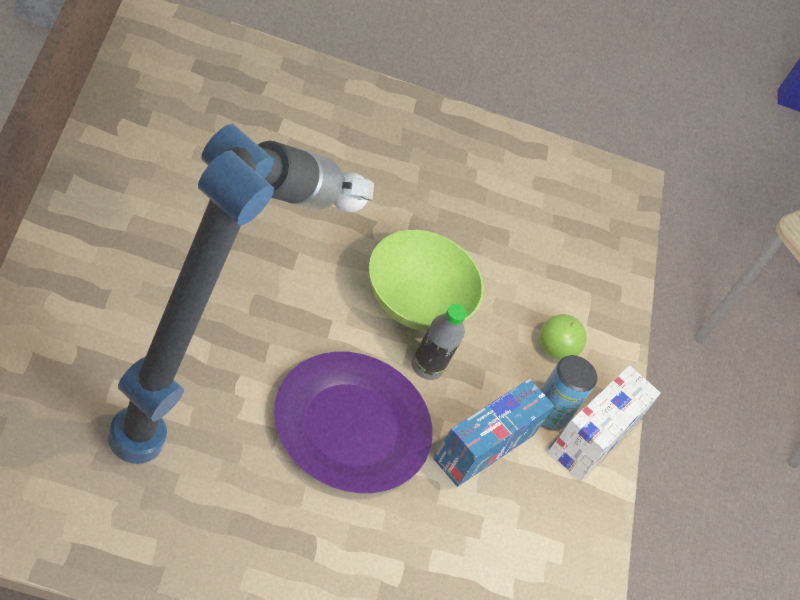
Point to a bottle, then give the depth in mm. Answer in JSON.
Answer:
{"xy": [440, 343], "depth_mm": 2264}

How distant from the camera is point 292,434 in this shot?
7.213 ft

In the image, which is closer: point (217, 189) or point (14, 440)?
point (217, 189)

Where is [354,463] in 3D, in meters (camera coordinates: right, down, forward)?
(-0.067, 0.241, 2.210)

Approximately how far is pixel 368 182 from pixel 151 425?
0.449 m

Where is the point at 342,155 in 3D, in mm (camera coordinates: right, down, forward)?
(-98, -247, 2563)

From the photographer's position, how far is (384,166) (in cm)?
257.6

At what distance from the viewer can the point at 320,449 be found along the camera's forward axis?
220.7 cm

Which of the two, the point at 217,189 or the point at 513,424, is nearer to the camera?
the point at 217,189

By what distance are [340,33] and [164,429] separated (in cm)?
207.6

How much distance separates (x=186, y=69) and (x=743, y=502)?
169.8 centimetres

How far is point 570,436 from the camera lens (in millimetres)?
2272

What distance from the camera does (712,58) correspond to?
14.335 ft

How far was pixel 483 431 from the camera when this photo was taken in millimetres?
2201

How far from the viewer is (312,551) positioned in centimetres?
211.1

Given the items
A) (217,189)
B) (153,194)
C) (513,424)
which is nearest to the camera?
(217,189)

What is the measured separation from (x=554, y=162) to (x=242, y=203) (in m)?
1.093

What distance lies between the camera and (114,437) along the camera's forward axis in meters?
2.088
